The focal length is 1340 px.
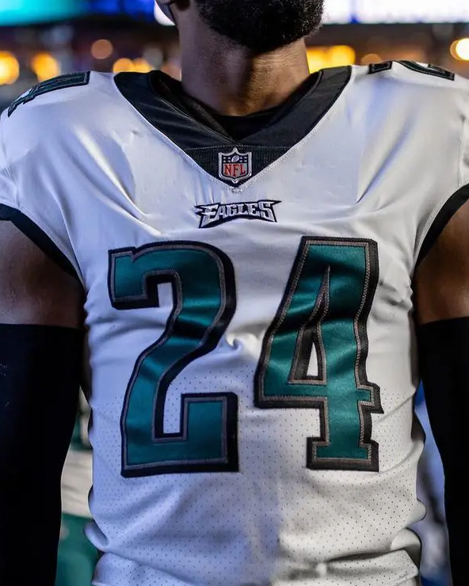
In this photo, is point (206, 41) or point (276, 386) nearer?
point (276, 386)

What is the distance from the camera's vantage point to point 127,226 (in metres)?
1.35

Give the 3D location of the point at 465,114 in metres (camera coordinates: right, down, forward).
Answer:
(0.24, -0.19, 1.42)

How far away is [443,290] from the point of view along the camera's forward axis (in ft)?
4.54

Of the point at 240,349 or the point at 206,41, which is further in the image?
the point at 206,41

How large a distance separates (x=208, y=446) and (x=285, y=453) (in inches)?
2.9

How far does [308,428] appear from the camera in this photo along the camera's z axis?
1.29 m

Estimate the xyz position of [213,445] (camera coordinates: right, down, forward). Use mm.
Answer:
(-20, 146, 1284)

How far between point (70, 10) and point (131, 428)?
19039mm

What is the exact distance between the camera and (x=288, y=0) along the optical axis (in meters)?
1.46

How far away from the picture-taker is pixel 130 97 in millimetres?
1456

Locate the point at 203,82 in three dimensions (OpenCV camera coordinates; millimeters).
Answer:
(-34, -236, 1519)

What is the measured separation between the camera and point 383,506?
132cm

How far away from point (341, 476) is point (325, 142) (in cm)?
35

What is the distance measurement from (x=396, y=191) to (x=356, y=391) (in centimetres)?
21

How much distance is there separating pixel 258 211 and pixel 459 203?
209mm

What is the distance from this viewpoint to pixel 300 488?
1279 mm

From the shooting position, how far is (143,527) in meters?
1.30

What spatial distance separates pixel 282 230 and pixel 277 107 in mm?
207

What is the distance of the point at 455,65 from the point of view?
20.5 metres
